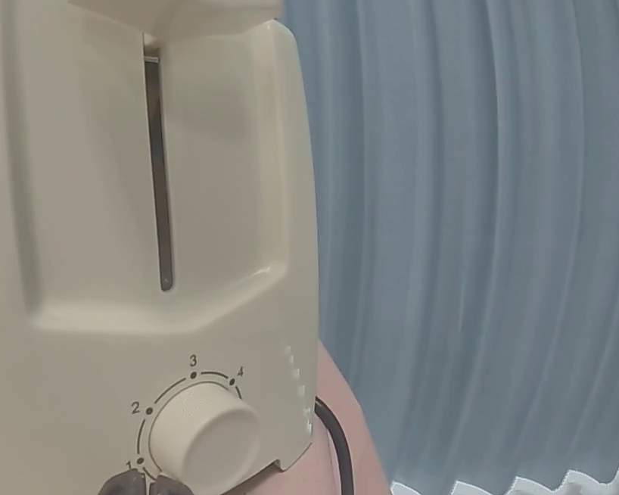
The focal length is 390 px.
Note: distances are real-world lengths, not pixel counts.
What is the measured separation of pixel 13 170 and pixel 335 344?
3.004 ft

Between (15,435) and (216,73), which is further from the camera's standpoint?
(216,73)

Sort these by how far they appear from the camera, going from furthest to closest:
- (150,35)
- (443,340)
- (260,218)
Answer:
(443,340), (260,218), (150,35)

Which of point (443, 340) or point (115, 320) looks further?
point (443, 340)

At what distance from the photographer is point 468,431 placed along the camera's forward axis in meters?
1.00

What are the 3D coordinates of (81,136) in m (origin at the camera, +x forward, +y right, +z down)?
(0.072, -0.046, -0.025)

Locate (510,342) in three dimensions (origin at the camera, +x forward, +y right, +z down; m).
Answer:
(0.967, 0.500, 0.216)

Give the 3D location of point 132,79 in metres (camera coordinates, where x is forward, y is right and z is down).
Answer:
(0.080, -0.038, -0.040)

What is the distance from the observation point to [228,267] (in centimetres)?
10.4

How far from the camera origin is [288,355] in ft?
0.41

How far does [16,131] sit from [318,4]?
88.7 centimetres

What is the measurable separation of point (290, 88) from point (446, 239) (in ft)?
2.81

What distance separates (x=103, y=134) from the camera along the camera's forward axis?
2.99 inches

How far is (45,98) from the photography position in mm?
66

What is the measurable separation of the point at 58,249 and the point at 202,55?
2.48 inches

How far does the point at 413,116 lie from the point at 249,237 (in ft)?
2.74

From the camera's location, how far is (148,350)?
0.271ft

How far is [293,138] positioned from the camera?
0.12 meters

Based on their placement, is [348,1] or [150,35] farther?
[348,1]

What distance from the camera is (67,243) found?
7.1cm

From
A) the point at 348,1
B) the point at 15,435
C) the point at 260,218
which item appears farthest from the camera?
the point at 348,1

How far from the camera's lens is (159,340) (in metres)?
0.08
